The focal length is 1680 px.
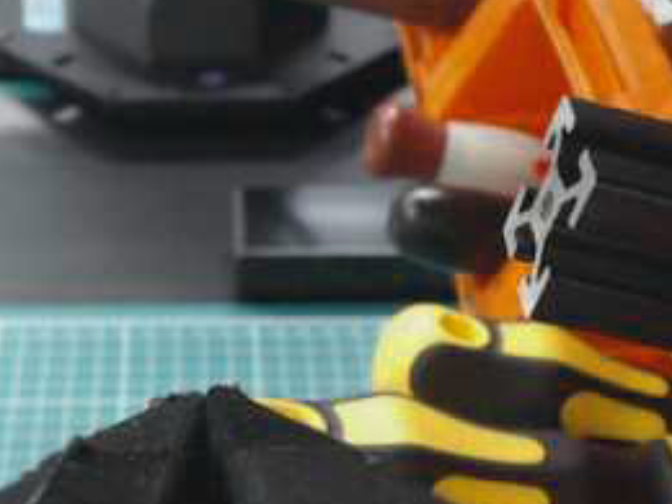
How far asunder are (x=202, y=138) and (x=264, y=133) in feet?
0.088

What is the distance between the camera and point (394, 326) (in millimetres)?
331

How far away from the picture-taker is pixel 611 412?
33.0 centimetres

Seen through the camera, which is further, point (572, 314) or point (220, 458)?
point (572, 314)

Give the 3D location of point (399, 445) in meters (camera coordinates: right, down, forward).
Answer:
(0.011, 0.034, 0.291)

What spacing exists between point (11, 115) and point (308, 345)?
0.199m

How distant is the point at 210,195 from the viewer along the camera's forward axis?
2.237ft

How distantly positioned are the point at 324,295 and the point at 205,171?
0.319ft

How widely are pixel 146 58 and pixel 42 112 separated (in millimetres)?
51

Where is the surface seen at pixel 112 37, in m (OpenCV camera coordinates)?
(-0.096, -0.092, 0.727)

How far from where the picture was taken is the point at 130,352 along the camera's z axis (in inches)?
23.45

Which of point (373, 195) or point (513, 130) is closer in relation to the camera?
point (513, 130)

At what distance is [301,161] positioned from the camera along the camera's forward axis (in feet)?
2.315

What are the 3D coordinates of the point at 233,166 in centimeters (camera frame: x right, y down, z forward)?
(-4.2, -3.5, 69.9)

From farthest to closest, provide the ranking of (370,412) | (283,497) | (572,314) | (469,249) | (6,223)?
(6,223) > (469,249) > (370,412) > (572,314) > (283,497)

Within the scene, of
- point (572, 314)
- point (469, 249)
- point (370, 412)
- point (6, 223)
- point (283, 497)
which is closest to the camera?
point (283, 497)

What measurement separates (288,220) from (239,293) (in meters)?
0.034

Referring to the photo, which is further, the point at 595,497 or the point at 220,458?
the point at 595,497

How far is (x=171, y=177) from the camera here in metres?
0.691

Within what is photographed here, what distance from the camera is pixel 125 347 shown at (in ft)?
1.963

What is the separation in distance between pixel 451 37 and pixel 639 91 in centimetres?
22.7

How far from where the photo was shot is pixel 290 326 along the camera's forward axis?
2.015ft

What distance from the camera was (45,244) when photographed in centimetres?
64.6
